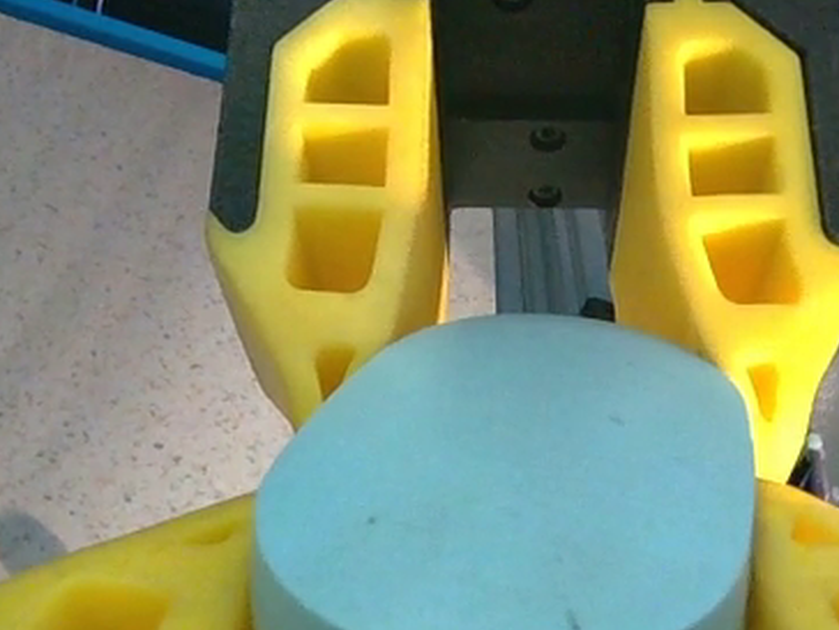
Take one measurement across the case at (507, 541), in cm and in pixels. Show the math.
Actual size ≈ 3.8 cm
Opposite edges: (252, 541), (754, 541)
Size in pixels = 754 - 252 = 502 px
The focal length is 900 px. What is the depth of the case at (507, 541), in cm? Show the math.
Distance = focal length · actual size / size in pixels = 900 · 3.8 / 502 = 6.8 cm
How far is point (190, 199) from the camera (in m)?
0.521
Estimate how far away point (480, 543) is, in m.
0.066
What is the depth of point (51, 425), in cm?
35.9
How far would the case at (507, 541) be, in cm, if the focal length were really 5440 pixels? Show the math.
Distance = focal length · actual size / size in pixels = 5440 · 3.8 / 502 = 41.2 cm
